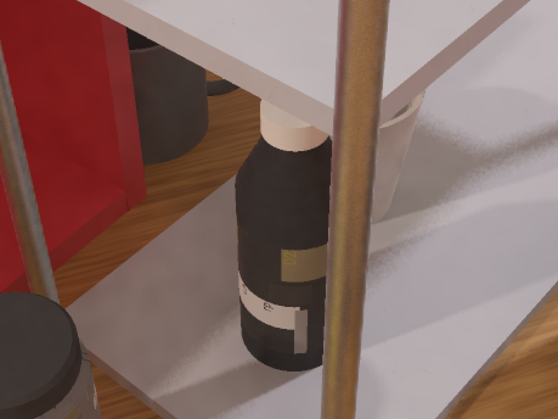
> how far away is the bottle @ 283,241 from the camera in this shot
Report lengths in cm. Round it.
around 47 cm
> how far away is the jar @ 22,402 from the camera in this shot
Report lengths in cm. Round it.
around 39 cm
> how far away is point 451,202 from the camera in this shot
Report lengths in cm. Round it.
around 62 cm
